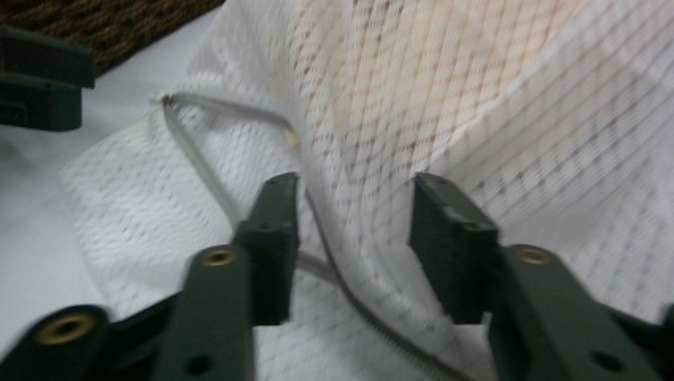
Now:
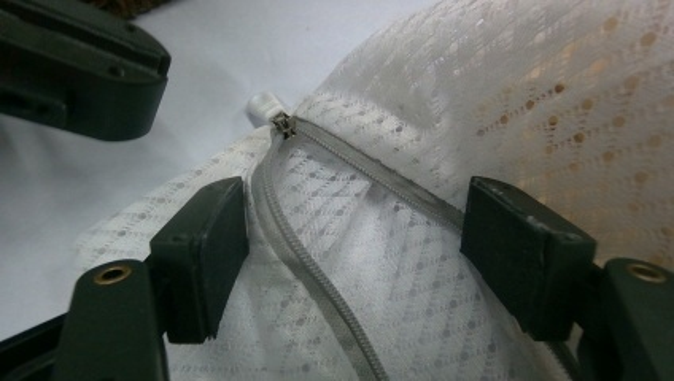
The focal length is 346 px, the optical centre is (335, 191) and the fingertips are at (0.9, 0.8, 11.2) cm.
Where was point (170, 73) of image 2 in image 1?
[101, 88]
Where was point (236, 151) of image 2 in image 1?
[142, 121]
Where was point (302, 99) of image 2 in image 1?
[176, 85]
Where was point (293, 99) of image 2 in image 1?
[171, 87]
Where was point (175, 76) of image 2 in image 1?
[112, 91]
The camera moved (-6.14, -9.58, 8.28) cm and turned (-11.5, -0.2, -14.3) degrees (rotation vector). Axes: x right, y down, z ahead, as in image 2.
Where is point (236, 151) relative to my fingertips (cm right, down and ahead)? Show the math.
In image 1: (142, 121)
Lens distortion: small
Without the rotation = (142, 121) rotated by (11.5, 0.2, 14.3) degrees = (162, -5)
Parallax in y = -5 - 151 = -156 px
Pixels from centre = -5 - 191 = -196 px
Depth = (focal length × move down - pixels from centre × move ahead) / parallax = (346 × (-9.58) - (-196) × 8.28) / (-156) = (-3314.68 - (-1622.88)) / (-156) = -1691.8 / (-156) = 10.8 cm
Right of the camera = (x - centre x) × depth / focal length = (236 - 335) × 10.8 / 346 = -3.1 cm
Down from the camera = (y - centre y) × depth / focal length = (151 - 191) × 10.8 / 346 = -1.2 cm
Offset = (right, down, depth) - fingertips = (-3.1, -1.2, 10.8) - (0.9, 0.8, 11.2) = (-4.0, -2.0, -0.4) cm
Between the fingers? no
